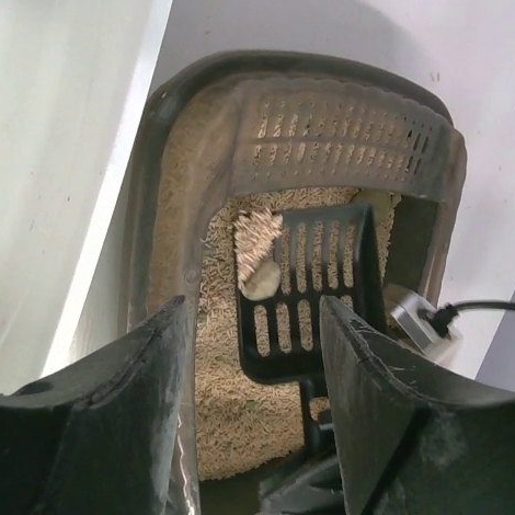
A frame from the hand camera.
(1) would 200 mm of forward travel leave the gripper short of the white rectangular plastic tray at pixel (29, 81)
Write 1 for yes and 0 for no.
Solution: 0
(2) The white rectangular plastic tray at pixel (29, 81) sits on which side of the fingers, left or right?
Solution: left
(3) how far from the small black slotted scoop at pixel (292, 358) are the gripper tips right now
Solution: approx. 153 mm
